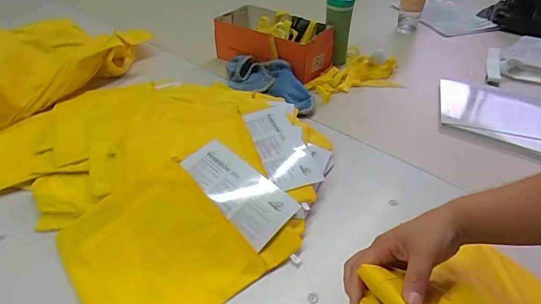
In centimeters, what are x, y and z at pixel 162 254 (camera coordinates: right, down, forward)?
(-16.2, 15.3, 57.3)

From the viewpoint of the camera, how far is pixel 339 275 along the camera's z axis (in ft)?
1.863

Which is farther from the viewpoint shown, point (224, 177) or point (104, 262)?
point (224, 177)

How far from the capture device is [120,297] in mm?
529

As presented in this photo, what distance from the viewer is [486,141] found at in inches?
32.96

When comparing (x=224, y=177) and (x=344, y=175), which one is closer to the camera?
(x=224, y=177)

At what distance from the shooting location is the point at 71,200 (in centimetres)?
64.4

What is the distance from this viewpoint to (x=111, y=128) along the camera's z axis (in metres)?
0.755

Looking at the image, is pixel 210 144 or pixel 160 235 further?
pixel 210 144

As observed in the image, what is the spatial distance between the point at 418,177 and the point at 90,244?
588mm

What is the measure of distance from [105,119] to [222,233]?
1.279 ft

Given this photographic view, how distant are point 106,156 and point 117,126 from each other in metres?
0.083

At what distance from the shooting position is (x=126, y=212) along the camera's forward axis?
617mm

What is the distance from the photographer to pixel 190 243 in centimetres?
58.1

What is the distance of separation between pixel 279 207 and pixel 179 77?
60.0 cm

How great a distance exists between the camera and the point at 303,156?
69.8cm

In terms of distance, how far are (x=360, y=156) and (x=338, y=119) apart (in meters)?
0.135

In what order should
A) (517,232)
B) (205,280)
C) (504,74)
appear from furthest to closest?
(504,74) → (205,280) → (517,232)

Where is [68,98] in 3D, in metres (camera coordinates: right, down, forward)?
(-0.505, -0.133, 0.951)

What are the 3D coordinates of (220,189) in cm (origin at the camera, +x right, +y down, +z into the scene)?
(-8.2, 6.2, 62.9)

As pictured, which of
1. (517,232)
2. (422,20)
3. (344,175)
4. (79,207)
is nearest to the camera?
(517,232)

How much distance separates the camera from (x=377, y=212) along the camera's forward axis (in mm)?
672

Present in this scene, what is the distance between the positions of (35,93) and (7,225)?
37.7 centimetres
